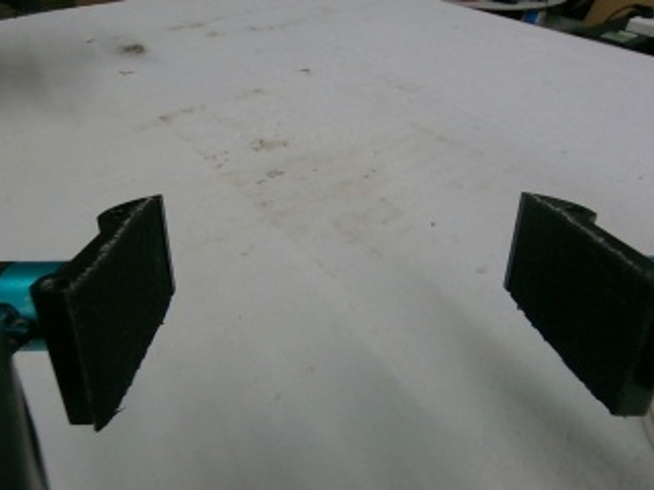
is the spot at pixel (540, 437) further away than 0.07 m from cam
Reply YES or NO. YES
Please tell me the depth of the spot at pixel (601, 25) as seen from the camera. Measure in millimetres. Estimated at 1364 mm.
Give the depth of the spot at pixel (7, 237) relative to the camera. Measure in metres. Approximately 0.187 m.
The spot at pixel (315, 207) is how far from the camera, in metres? Approximately 0.208 m.
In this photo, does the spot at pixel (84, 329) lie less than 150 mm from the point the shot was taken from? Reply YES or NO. YES
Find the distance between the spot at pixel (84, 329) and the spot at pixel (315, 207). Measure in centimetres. That's roughly 14.6 cm.
